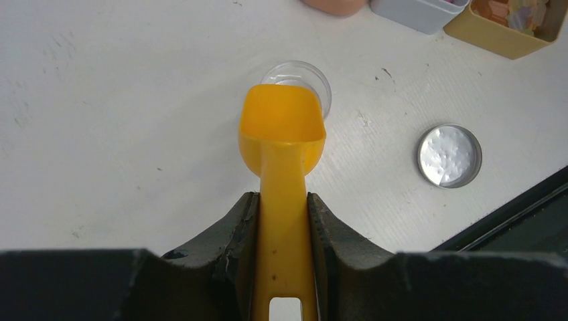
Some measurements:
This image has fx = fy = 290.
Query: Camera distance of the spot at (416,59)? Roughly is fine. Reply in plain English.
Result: Roughly 383mm from the viewpoint.
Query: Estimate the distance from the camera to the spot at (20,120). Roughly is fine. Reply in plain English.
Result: Looks like 362mm.
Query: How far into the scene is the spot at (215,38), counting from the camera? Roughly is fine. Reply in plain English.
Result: It's 372mm away.
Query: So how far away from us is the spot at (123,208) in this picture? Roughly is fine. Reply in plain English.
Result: Depth: 365mm.
